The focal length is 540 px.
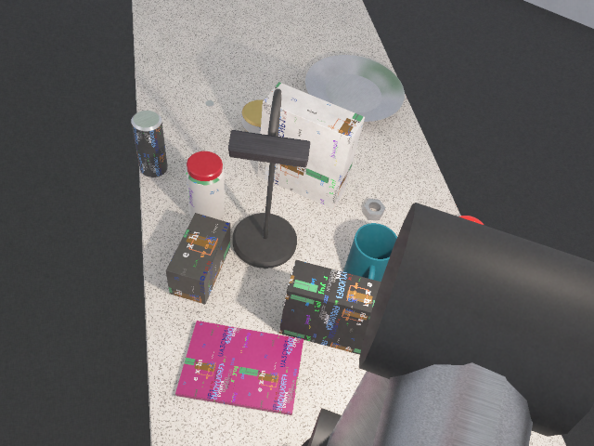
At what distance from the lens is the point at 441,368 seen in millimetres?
291

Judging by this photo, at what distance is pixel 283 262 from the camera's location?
0.982 meters

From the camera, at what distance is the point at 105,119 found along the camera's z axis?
7.068 ft

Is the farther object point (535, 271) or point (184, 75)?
point (184, 75)

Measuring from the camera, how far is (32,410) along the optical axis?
1487mm

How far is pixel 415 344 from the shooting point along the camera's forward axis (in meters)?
0.290

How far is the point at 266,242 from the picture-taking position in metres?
0.995

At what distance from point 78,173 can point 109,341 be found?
67.9 centimetres

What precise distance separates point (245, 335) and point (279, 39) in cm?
82.8

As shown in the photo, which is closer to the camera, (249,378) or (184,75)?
(249,378)

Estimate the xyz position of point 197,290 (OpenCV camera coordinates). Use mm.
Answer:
(-163, 110, 895)

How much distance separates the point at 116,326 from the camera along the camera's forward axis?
5.417 feet

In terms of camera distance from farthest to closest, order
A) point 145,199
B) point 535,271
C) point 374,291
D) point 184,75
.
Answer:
1. point 184,75
2. point 145,199
3. point 374,291
4. point 535,271

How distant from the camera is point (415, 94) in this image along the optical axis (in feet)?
8.068

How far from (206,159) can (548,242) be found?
5.136 feet

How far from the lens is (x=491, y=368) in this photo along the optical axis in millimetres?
284

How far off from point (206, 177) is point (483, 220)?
1.430m

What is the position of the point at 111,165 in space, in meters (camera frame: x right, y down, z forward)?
(-0.679, -0.209, 2.019)

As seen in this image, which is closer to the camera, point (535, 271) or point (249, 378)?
point (535, 271)

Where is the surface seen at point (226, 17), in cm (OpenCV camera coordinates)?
(-18.3, -53.8, 142.5)

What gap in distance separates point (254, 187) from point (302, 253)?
179mm

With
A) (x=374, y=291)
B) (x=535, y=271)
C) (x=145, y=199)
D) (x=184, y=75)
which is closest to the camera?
(x=535, y=271)

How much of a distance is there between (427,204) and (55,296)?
1.191 m
